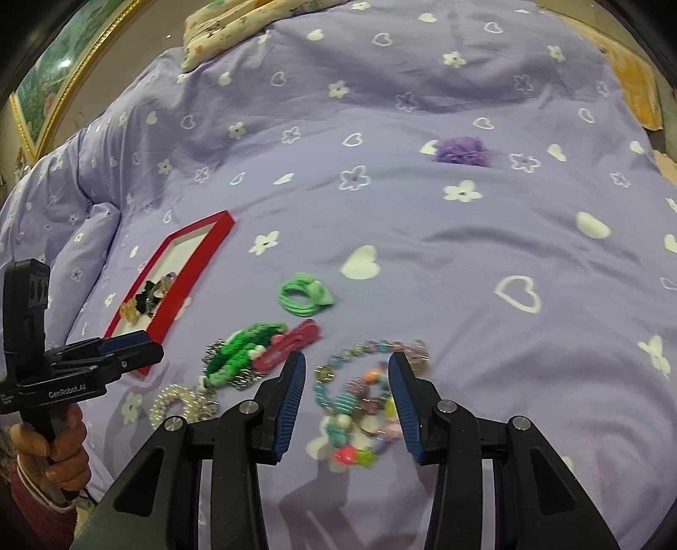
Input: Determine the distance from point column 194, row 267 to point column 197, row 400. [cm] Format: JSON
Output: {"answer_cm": 21.1}
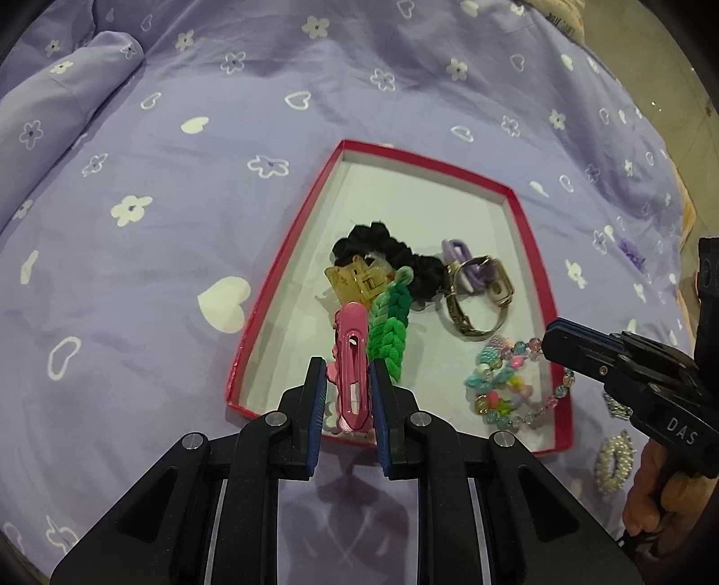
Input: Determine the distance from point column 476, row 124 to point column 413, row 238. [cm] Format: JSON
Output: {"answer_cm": 29.9}
